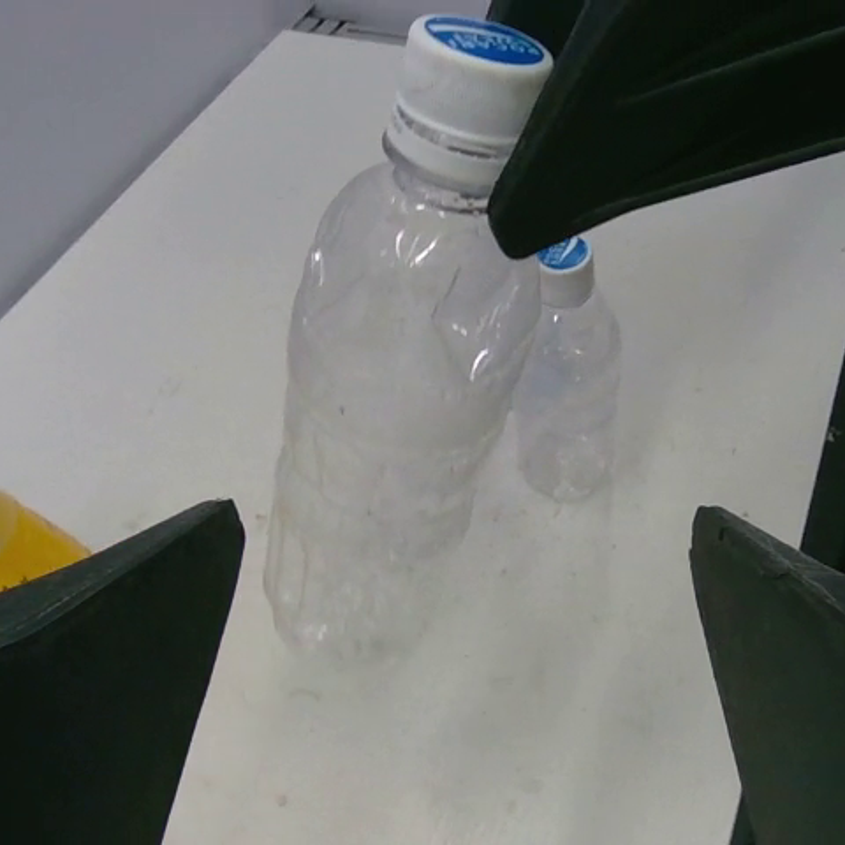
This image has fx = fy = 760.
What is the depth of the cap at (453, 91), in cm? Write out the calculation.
Actual size ≈ 2.5 cm
Opposite edges: (402, 67), (522, 125)
Size in the image = sqrt((522 - 402)^2 + (125 - 67)^2) = 133 px
Depth = focal length * actual size / size in the image = 760 * 2.5 / 133 = 14.3 cm
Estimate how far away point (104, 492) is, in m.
0.571
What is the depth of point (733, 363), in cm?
58.0
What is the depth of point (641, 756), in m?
0.434
